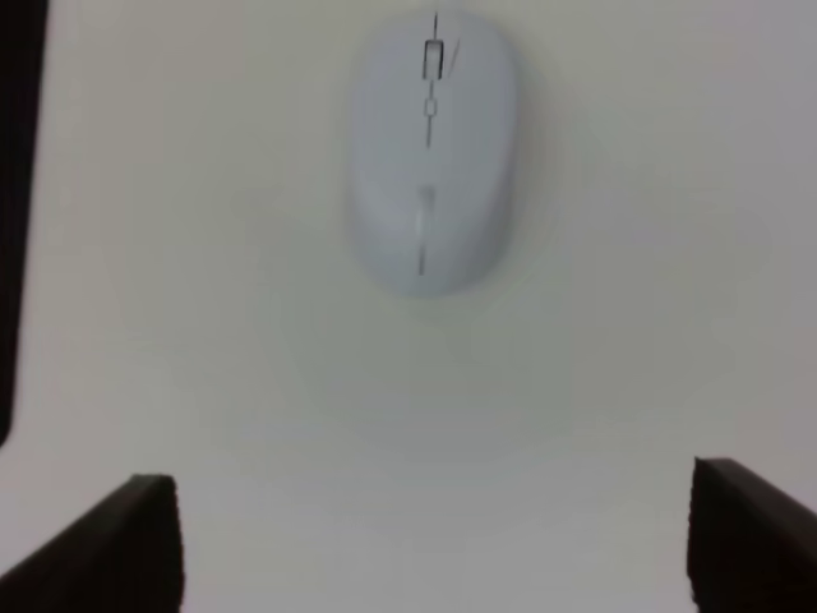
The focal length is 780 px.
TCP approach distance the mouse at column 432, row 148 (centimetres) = 17
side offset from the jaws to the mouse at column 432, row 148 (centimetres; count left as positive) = -1
